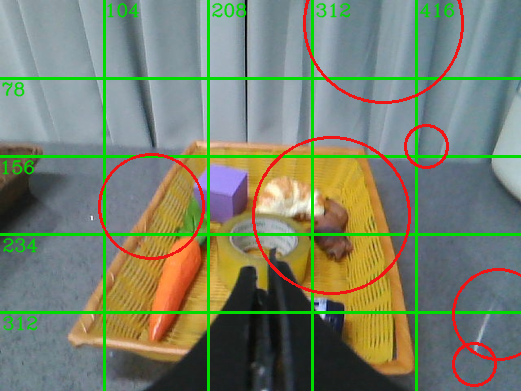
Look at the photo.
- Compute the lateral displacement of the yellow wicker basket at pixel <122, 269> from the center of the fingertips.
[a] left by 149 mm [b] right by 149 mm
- a
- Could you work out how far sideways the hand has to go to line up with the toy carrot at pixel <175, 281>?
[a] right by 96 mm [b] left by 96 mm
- b
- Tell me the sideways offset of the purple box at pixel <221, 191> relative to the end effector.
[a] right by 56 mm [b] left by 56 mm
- b
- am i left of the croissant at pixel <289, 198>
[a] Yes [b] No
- a
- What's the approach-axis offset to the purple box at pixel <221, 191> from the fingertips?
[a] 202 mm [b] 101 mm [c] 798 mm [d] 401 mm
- d
